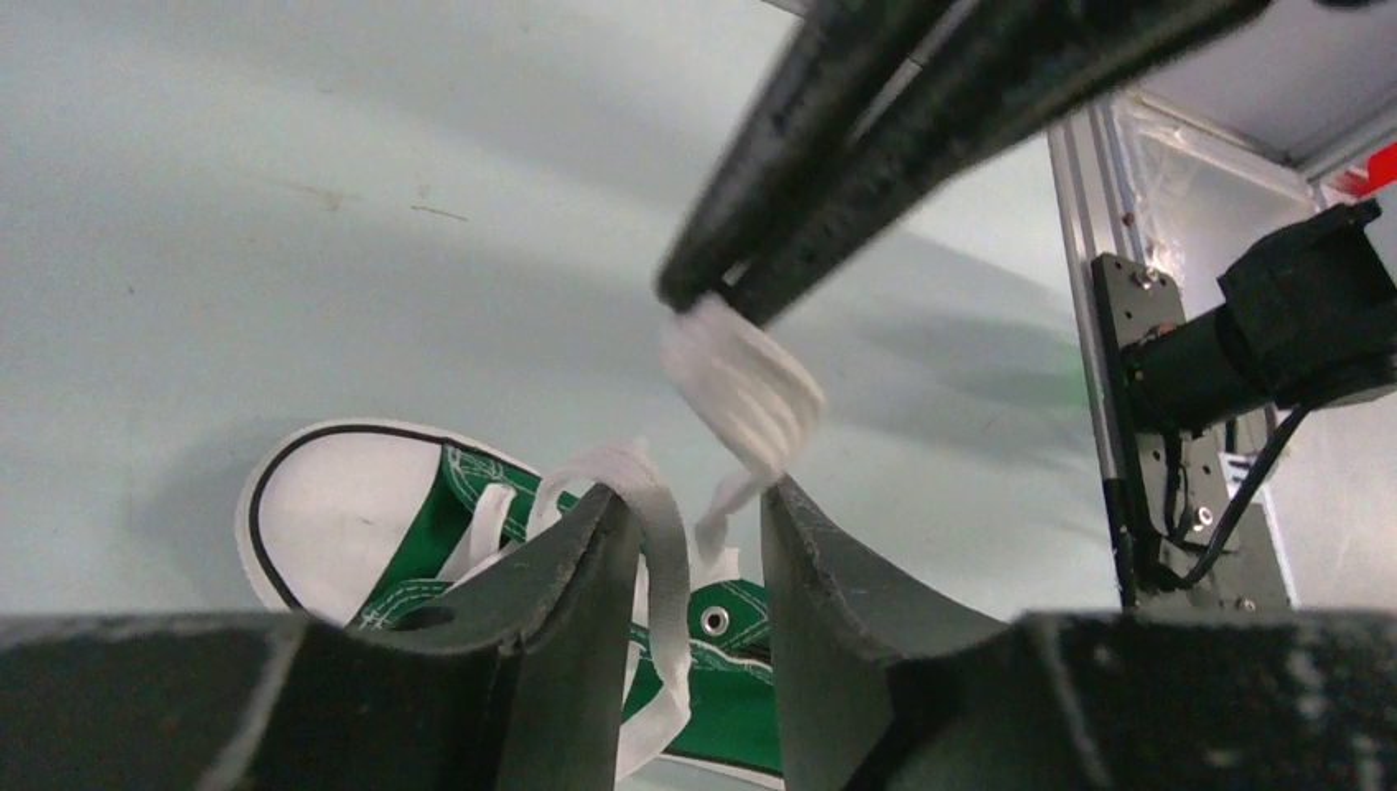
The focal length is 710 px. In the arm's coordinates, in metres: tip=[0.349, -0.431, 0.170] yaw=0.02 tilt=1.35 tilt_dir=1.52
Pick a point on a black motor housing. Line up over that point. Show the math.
Black motor housing: at (1302, 313)
Where the gripper would land: (573, 606)
Error right in the picture ~ 0.322 m
Error up in the picture ~ 0.134 m
Picture right, in the arm's axes = (cos(yaw), sin(yaw)) = (cos(0.02), sin(0.02)) = (1.000, 0.020)
Picture up, in the arm's axes = (-sin(yaw), cos(yaw)) = (-0.020, 1.000)
Move = error right * picture right + error up * picture up = 0.322 * (1.000, 0.020) + 0.134 * (-0.020, 1.000) = (0.319, 0.140) m
Goal = tip + move = (0.349, -0.431) + (0.319, 0.140) = (0.668, -0.291) m
Distance to move = sqrt(0.319**2 + 0.140**2) = 0.348 m
Lined up before moving (within 0.02 m)? 0.348 >= 0.02, so no
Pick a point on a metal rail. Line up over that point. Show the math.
Metal rail: at (1089, 333)
Where the gripper would land: (573, 606)
Error right in the picture ~ 0.322 m
Error up in the picture ~ 0.189 m
Picture right, in the arm's axes = (cos(yaw), sin(yaw)) = (cos(0.02), sin(0.02)) = (1.000, 0.020)
Picture up, in the arm's axes = (-sin(yaw), cos(yaw)) = (-0.020, 1.000)
Move = error right * picture right + error up * picture up = 0.322 * (1.000, 0.020) + 0.189 * (-0.020, 1.000) = (0.318, 0.195) m
Goal = tip + move = (0.349, -0.431) + (0.318, 0.195) = (0.667, -0.236) m
Distance to move = sqrt(0.318**2 + 0.195**2) = 0.373 m
Lined up before moving (within 0.02 m)? 0.373 >= 0.02, so no
